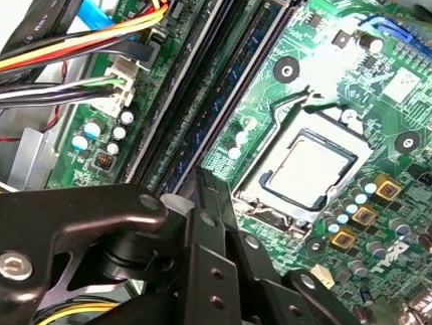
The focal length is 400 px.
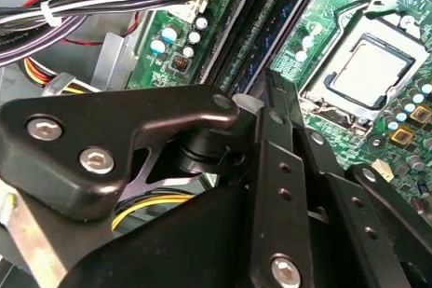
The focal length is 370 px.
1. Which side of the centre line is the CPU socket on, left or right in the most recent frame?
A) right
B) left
A
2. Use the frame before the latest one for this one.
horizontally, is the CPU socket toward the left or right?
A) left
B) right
B
